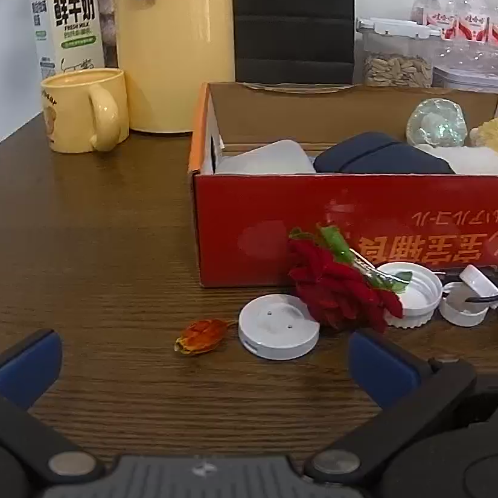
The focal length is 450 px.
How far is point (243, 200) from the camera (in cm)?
22.6
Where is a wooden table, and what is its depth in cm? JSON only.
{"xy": [89, 241], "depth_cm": 31.5}
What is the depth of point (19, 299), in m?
0.258
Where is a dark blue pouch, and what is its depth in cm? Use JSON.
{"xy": [381, 159], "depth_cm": 29.7}
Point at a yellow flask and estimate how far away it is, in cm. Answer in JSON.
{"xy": [173, 17], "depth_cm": 44.8}
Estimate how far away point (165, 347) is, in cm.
22.0
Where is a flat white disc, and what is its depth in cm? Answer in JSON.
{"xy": [279, 326], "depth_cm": 21.5}
